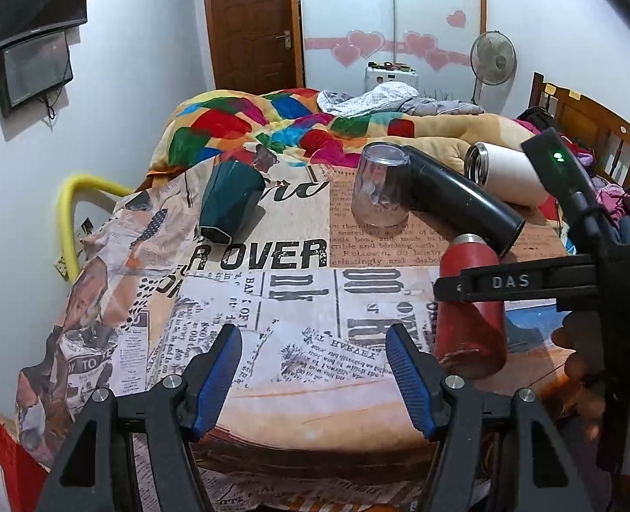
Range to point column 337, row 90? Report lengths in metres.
1.836 m

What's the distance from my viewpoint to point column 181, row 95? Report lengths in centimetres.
179.2 cm

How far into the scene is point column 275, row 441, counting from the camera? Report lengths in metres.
0.164 m

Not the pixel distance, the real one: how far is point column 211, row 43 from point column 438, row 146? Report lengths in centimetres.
264.5 cm

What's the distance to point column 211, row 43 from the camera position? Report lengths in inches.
75.0 in

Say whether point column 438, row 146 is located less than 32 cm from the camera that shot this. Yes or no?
No

